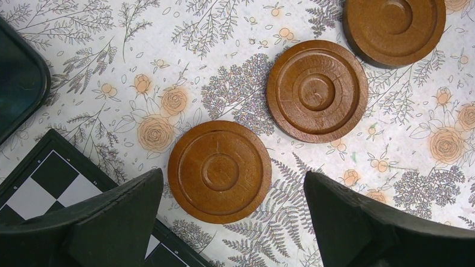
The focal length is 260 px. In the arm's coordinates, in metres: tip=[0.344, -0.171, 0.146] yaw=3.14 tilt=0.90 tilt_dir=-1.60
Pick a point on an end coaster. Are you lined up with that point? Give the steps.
End coaster: at (219, 170)
Where the gripper would land if lowered straight down: (231, 167)
Error right in the picture ≈ -0.013 m
Error up in the picture ≈ -0.004 m
Picture right, in the arm's axes = (cos(yaw), sin(yaw)) = (cos(3.14), sin(3.14)) = (-1.000, 0.002)
Picture up, in the arm's axes = (-sin(yaw), cos(yaw)) = (-0.002, -1.000)
Move = error right × picture right + error up × picture up = -0.013 × (-1.000, 0.002) + (-0.004) × (-0.002, -1.000) = (0.013, 0.004) m
Target = tip + move = (0.344, -0.171) + (0.013, 0.004) = (0.357, -0.167) m
Distance to move = √(0.013² + 0.004²) = 0.014 m
Lined up (within 0.02 m)? 0.014 < 0.02, so yes
